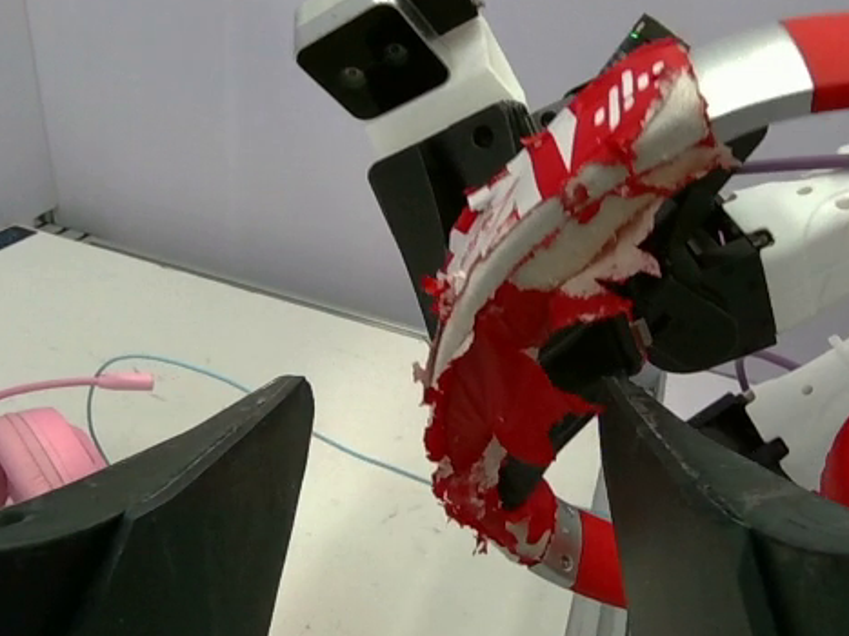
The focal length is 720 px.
Prompt: quick check: the headphones at pixel (28,453) left or right of the tool tip
Response: Left.

Prompt: What's the depth to the headphones at pixel (28,453)?
Response: 39.6 centimetres.

